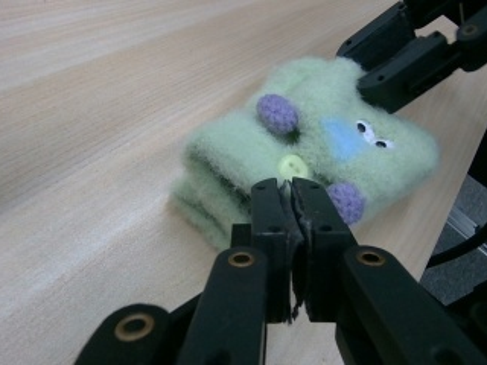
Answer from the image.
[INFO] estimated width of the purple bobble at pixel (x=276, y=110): 1.7 cm
